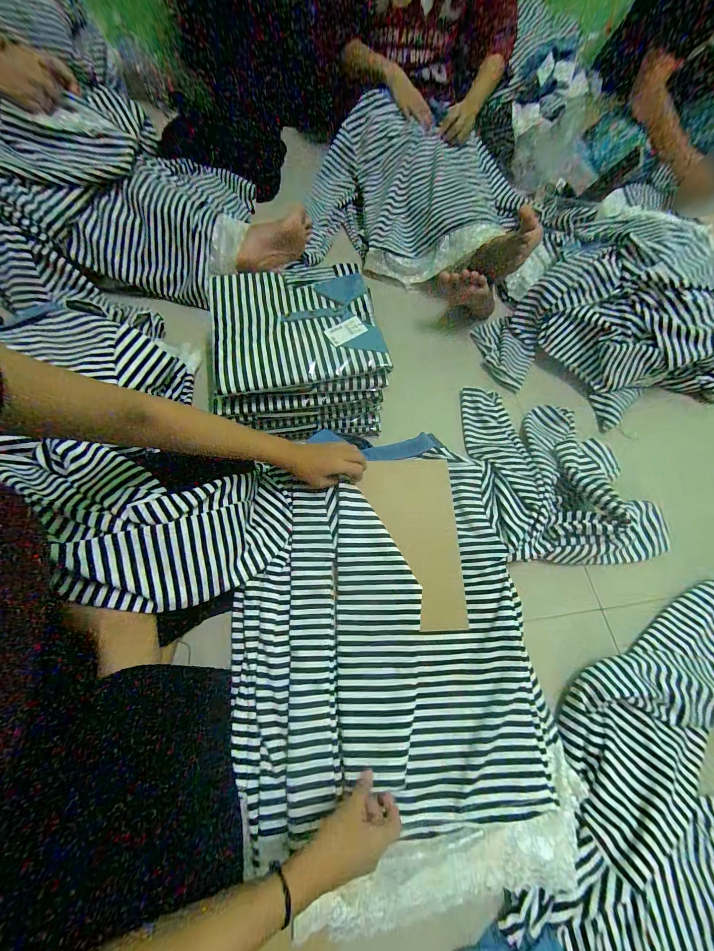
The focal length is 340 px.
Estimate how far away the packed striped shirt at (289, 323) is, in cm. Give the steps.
Edge pixels: (212, 337), (383, 338)
Actual size ~ 29.6 cm
Size in pixels = sqrt((383 - 212)**2 + (338 - 337)**2) = 171 px
Depth = focal length * actual size / size in pixels = 340 * 29.6 / 171 = 58.9 cm
